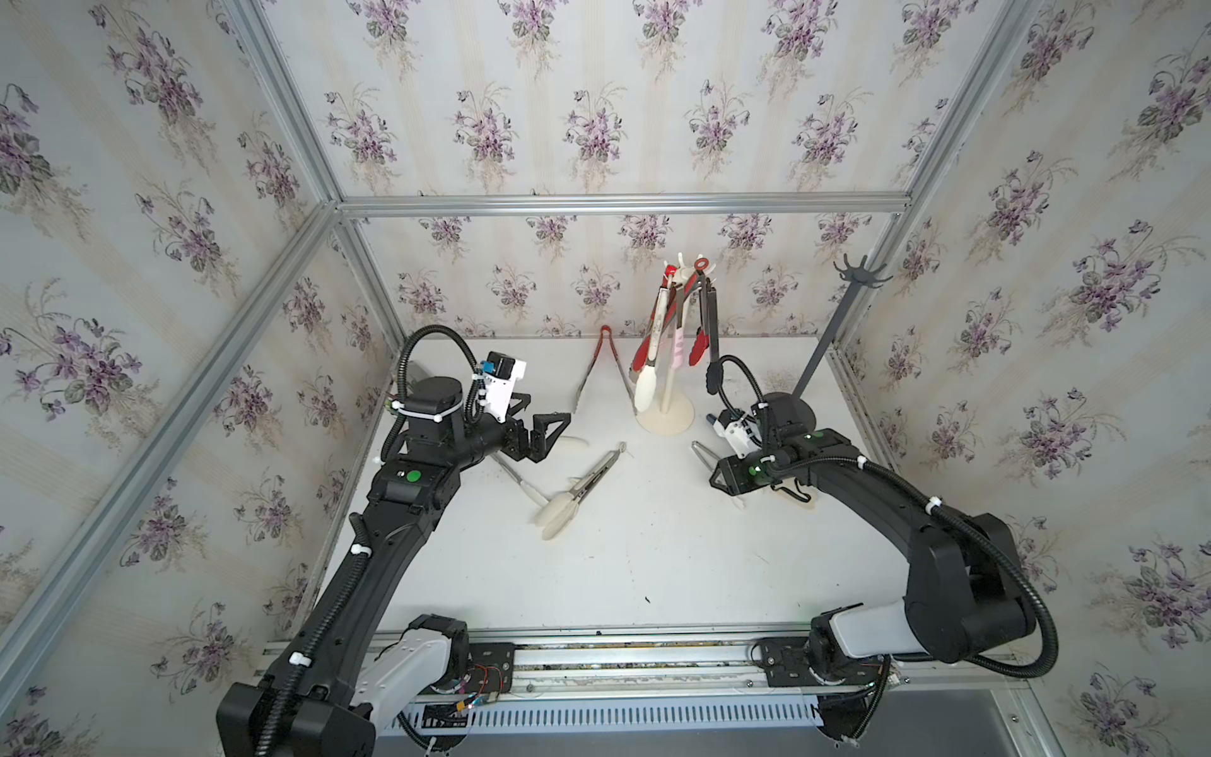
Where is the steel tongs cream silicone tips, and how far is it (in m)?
(557, 513), 0.881 m
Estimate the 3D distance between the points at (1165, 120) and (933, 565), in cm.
64.1
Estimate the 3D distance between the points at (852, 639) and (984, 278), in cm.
67.4
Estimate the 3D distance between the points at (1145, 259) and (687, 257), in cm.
73.6
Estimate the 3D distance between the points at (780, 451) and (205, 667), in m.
0.880
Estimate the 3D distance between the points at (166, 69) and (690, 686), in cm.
115.8
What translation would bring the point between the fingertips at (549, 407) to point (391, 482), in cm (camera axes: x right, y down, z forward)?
-15.1, 7.3, -21.1
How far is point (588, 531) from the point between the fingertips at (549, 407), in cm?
31.0
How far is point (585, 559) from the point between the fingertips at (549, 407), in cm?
32.4
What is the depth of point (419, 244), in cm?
105.3
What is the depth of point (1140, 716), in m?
0.590
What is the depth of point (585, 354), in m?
1.215
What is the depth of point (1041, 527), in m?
0.723
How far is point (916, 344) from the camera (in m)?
1.000
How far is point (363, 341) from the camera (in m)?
1.106
